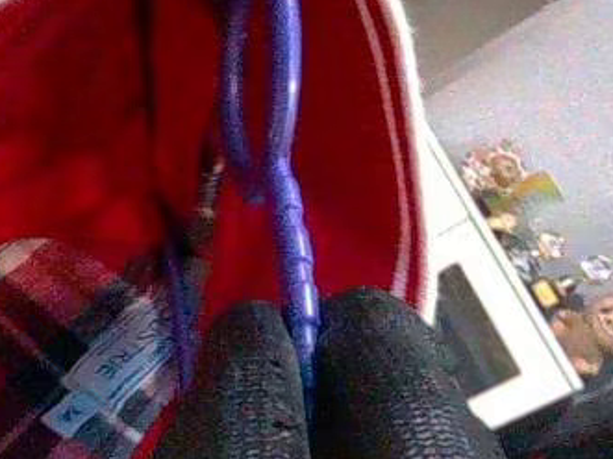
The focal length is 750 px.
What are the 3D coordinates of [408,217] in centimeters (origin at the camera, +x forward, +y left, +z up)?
(13.3, -1.7, 0.2)

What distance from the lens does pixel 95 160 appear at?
0.636ft

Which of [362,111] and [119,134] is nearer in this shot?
[362,111]

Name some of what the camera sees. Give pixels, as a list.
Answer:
- thin purple plastic hanger (278, 91)

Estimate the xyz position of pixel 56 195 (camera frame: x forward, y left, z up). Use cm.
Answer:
(19.9, 6.8, 0.9)

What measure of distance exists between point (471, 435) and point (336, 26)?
3.11 inches

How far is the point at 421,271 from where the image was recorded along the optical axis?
0.442ft

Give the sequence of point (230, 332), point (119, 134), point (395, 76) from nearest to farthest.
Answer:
point (230, 332)
point (395, 76)
point (119, 134)

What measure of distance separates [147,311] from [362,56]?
109 mm

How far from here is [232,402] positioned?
6.9cm

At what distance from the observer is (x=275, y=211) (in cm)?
10.9

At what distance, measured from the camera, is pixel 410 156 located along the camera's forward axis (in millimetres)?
129

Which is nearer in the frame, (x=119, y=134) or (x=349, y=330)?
(x=349, y=330)

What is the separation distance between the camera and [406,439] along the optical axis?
0.065 m

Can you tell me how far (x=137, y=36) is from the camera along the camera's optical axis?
0.526ft

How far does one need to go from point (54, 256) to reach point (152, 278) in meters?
0.028

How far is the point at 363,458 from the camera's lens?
0.217ft

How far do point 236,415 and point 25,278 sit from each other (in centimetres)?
15.7
